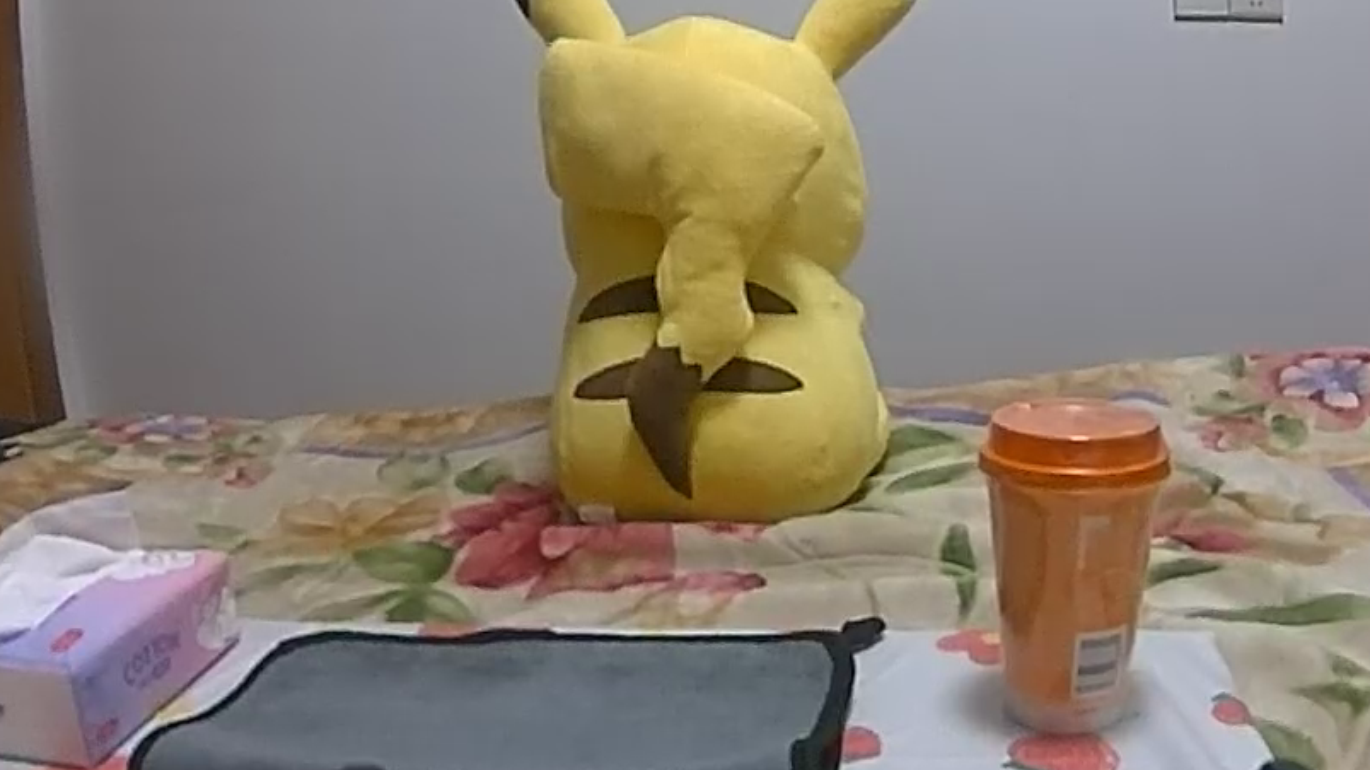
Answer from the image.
Question: If a curtain were drawn across the photo starting from the left edge, would the tissue box at pixel (69, 687) be hidden before the centre is?
Answer: Yes

Question: Would 'it's to the right of the yellow plush toy at pixel (703, 156)' be a correct hint for locating the orange cup at pixel (1073, 472) in this photo?
Answer: Yes

Question: Suppose the yellow plush toy at pixel (703, 156) was accidentally set down in the orange cup at pixel (1073, 472)'s spot. To return it, should it go left or right in this view?
Answer: Left

